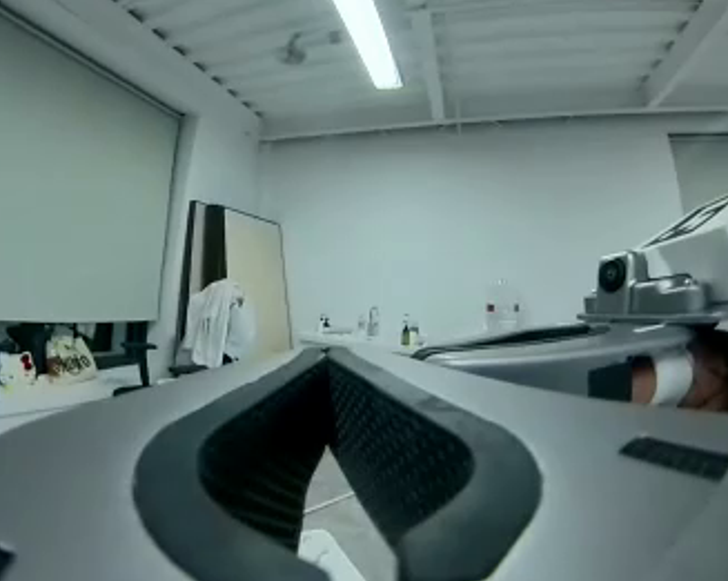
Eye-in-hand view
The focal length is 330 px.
**The surface at 530,107 — depth? Give it in metres.**
2.66 m

**Is the surface at 272,172 more distant from the camera than 6.3 m?**
no

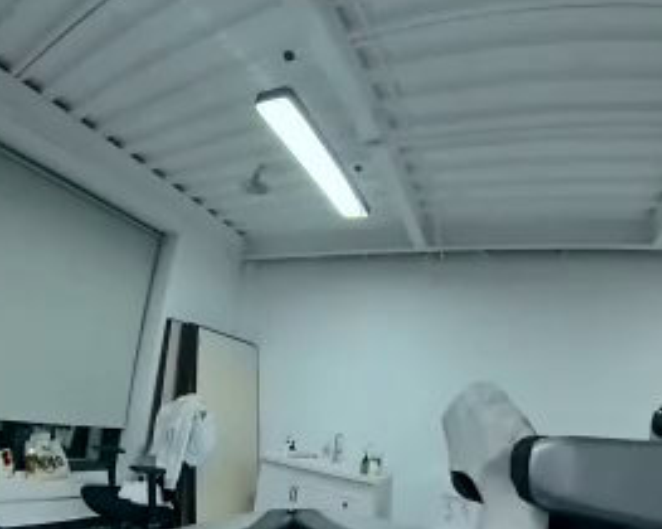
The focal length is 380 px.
**The surface at 587,369 — depth? Give it in metres.**
2.74 m

**Is the surface at 290,409 more distant from the camera than 6 m?**
no

